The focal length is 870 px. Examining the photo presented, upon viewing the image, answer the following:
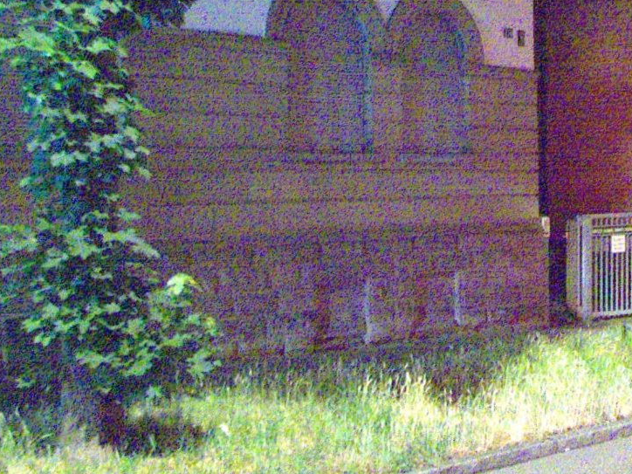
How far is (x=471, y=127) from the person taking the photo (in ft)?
34.7

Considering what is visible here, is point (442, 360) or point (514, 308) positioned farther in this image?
point (514, 308)

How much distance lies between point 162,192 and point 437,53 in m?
4.03

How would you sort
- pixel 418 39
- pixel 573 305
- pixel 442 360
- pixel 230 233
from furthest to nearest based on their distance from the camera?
pixel 573 305 > pixel 418 39 > pixel 230 233 > pixel 442 360

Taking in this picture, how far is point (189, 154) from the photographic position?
27.5ft

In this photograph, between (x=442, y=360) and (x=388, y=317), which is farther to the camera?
(x=388, y=317)

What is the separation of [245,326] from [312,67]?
108 inches

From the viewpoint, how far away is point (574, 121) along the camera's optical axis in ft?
54.4

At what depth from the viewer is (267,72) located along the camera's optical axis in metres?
8.87

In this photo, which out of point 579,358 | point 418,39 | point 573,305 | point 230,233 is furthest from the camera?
point 573,305

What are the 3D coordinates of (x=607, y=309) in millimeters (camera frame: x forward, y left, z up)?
(12224, -4233, -1014)

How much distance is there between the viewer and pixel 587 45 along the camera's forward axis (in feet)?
53.3

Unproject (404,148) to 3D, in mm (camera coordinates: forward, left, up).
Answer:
(9955, -1040, 981)

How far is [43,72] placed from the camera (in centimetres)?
491

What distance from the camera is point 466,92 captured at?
34.7 ft

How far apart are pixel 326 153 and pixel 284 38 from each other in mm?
1222

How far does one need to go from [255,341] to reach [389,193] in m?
2.30

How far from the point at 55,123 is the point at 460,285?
6.59 meters

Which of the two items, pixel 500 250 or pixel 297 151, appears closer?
pixel 297 151

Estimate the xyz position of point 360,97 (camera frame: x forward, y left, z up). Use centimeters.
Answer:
(974, -52, 151)

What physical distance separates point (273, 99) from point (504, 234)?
12.0 ft

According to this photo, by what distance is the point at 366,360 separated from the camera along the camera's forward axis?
28.5ft

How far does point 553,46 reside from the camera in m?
16.9
